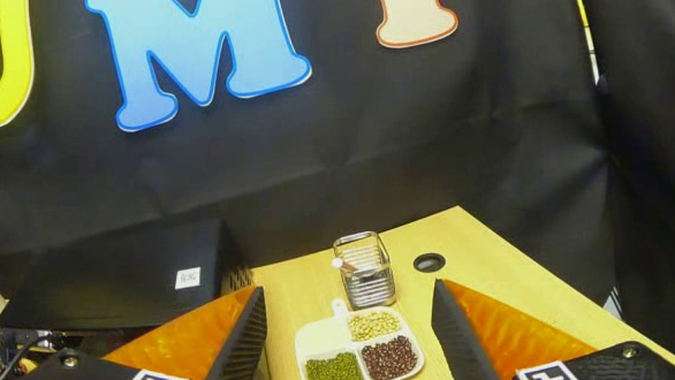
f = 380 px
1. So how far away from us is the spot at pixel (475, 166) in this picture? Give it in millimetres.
about 722 millimetres
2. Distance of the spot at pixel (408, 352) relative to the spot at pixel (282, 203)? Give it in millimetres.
about 366 millimetres
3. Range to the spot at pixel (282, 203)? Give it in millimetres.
about 661 millimetres
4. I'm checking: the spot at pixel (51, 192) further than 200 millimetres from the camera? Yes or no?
yes
